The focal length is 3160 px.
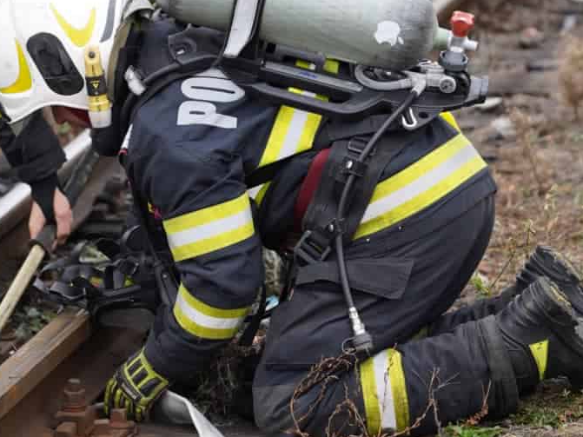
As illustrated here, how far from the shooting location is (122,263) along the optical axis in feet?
33.6

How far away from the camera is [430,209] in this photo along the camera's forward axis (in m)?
8.95

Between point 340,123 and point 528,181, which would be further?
point 528,181

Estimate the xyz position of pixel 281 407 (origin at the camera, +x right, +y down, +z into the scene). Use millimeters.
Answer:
(-27, 530, 8848)

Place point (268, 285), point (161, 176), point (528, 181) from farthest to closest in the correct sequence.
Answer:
point (528, 181), point (268, 285), point (161, 176)

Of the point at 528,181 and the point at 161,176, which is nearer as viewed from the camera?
the point at 161,176

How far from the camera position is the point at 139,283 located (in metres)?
9.99

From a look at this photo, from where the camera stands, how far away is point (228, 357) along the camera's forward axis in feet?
32.0

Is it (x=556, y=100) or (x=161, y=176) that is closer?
(x=161, y=176)

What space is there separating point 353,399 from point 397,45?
3.24ft

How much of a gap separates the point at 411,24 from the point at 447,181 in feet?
1.78

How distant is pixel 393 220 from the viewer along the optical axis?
8.94 meters

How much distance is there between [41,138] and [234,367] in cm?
103

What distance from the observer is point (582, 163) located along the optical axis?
13686 millimetres

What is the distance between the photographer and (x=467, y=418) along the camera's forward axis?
8964 millimetres

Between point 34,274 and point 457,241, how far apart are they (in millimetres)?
2061

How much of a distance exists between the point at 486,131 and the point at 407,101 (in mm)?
5807

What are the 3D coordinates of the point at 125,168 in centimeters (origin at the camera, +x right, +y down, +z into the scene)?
(-47, -14, 896)

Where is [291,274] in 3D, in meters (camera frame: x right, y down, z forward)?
(0.00, 0.17, 9.39)

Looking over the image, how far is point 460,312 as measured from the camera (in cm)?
971

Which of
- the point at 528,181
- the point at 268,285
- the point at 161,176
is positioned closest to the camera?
the point at 161,176

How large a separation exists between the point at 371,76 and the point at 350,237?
476mm

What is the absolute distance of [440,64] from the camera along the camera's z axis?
9264 mm
